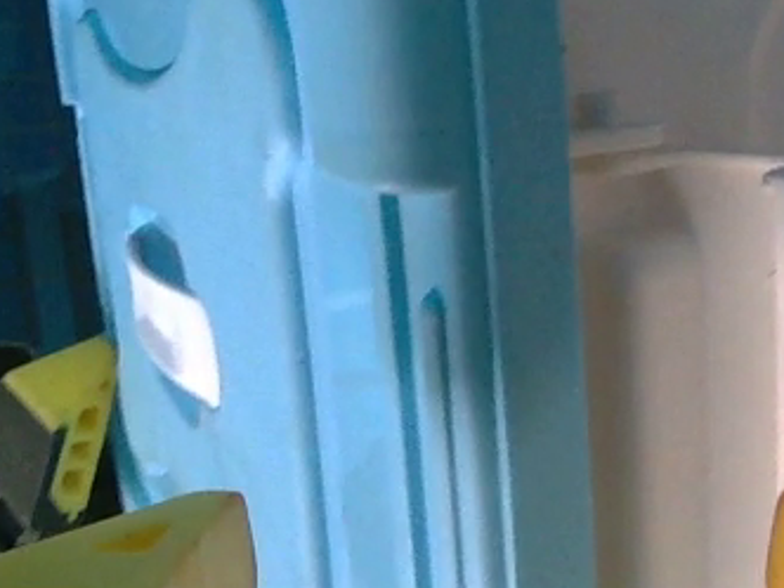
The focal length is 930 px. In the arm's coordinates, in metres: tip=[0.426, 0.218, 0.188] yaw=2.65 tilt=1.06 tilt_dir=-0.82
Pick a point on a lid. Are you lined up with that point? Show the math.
Lid: pixel (343, 79)
Spot straight below the gripper: (510, 537)
Gap right in the image ≈ -0.017 m
Gap up in the image ≈ 0.045 m
Image right, in the arm's axes = (cos(yaw), sin(yaw)) = (cos(2.65), sin(2.65)) = (-0.882, 0.472)
Image up, in the arm's axes = (-sin(yaw), cos(yaw)) = (-0.472, -0.882)
Move = gap right × image right + gap up × image up = -0.017 × (-0.882, 0.472) + 0.045 × (-0.472, -0.882) = (-0.006, -0.048) m
Target = tip + move = (0.426, 0.218) + (-0.006, -0.048) = (0.420, 0.170) m
Distance to move = √((-0.006)² + (-0.048)²) = 0.048 m
Lined up (within 0.02 m)? 0.048 ≥ 0.02, so no
